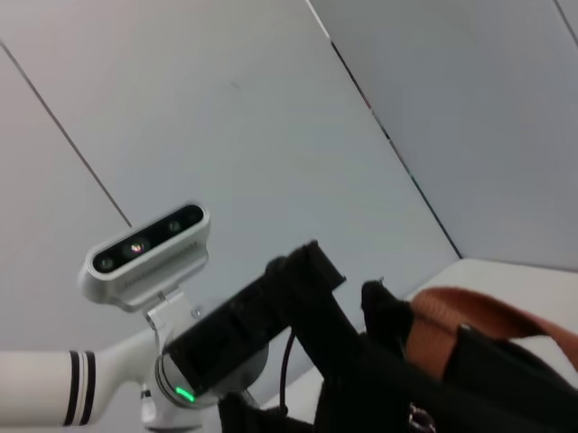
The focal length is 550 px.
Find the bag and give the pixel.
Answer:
(379,380)

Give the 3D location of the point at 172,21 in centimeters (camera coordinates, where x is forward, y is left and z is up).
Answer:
(84.4, 18.7, 30.1)

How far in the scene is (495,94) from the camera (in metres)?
0.684

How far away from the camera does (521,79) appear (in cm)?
63.6

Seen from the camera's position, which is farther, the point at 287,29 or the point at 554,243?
the point at 287,29

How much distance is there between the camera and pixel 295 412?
0.802 metres

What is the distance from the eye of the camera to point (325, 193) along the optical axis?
0.918 meters

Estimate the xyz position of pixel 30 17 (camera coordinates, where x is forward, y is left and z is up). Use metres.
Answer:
(0.790, 0.379, 0.287)

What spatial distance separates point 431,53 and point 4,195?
62.8 centimetres

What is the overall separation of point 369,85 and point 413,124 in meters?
0.100

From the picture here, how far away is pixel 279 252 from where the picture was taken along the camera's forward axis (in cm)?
89.8

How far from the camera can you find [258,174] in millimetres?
886

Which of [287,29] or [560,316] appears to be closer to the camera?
[560,316]

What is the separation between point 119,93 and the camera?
32.47 inches

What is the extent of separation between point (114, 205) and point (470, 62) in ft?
1.769

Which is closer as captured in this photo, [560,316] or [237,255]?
[560,316]

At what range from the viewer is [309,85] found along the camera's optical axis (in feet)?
2.968

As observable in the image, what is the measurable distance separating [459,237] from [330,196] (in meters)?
0.233
